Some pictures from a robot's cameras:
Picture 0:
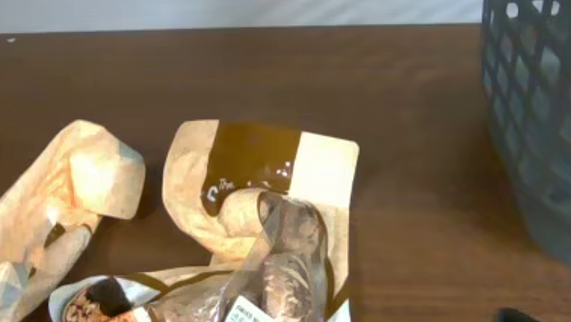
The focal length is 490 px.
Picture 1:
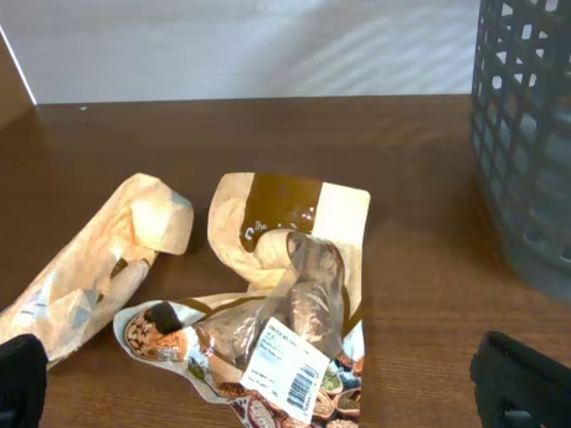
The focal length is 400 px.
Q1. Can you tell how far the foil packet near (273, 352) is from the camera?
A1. ~221 mm

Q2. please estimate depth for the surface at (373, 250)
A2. ~342 mm

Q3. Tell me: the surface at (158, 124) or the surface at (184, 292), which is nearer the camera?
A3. the surface at (184, 292)

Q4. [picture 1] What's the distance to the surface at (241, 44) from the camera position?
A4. ~576 mm

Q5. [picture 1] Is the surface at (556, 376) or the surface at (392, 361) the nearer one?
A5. the surface at (556, 376)

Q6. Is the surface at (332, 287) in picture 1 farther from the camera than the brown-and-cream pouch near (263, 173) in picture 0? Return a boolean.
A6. false

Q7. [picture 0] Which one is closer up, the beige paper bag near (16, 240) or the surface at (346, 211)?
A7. the beige paper bag near (16, 240)

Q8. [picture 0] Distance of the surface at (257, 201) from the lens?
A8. ~294 mm

